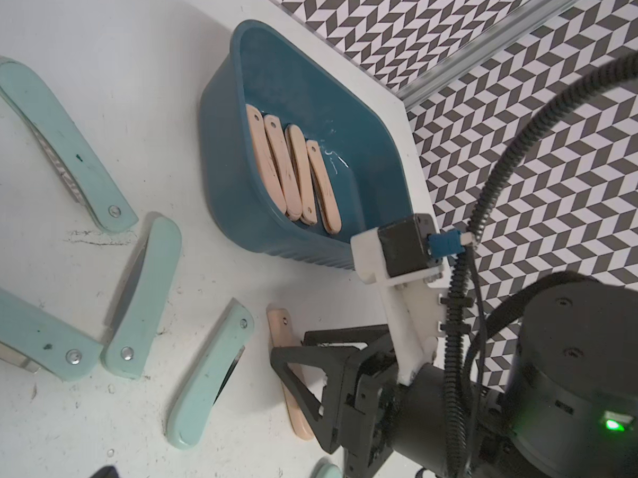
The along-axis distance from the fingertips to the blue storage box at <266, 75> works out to 29.4 cm.
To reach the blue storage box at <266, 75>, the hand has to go left.
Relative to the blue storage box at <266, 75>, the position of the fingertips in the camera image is lower.
